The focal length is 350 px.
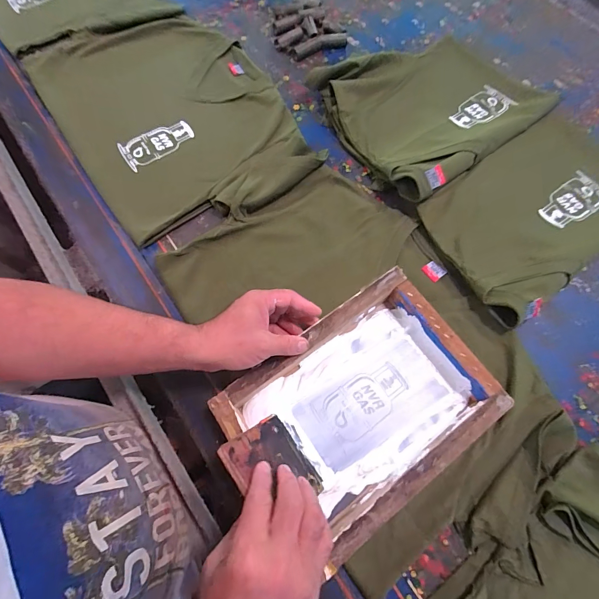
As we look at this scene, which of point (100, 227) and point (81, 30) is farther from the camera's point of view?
point (81, 30)

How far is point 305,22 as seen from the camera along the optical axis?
0.721 metres

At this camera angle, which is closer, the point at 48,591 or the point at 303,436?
the point at 48,591

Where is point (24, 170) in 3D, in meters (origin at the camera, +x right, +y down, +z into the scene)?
(-0.506, -0.238, 0.637)

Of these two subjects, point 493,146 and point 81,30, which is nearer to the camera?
point 493,146

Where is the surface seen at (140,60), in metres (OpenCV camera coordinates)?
(-0.324, -0.487, 0.704)

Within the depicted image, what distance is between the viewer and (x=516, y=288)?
1.628 ft

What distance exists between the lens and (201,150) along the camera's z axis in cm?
70.6

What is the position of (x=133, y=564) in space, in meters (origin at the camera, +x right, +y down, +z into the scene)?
(-0.135, 0.217, 0.283)

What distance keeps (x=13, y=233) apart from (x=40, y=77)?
104.8 centimetres

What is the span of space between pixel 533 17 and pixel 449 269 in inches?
25.46

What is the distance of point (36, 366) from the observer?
1.115 feet

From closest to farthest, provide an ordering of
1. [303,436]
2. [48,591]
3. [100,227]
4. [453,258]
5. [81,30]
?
[48,591]
[303,436]
[453,258]
[100,227]
[81,30]

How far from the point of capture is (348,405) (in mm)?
455

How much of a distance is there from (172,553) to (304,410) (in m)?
0.201

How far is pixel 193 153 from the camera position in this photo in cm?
71.6

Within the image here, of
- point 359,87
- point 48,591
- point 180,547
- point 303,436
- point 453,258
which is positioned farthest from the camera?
point 359,87

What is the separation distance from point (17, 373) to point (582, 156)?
865mm

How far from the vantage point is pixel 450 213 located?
539mm

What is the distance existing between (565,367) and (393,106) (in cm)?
50.1

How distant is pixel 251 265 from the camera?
0.520 metres

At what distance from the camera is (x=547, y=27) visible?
722 mm

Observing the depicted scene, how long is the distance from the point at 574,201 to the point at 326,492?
1.950 ft
